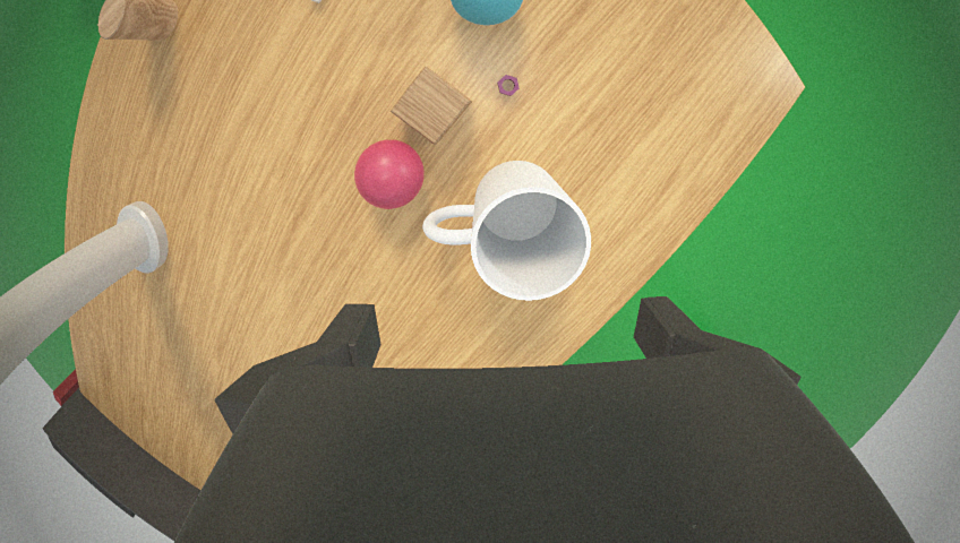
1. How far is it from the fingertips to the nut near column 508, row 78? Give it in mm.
230
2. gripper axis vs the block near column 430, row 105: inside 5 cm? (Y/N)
N
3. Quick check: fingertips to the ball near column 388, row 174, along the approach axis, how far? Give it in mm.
164
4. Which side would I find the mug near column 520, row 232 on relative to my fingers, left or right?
right
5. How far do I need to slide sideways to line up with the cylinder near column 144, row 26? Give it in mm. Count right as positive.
-329
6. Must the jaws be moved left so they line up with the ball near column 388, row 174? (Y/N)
Y
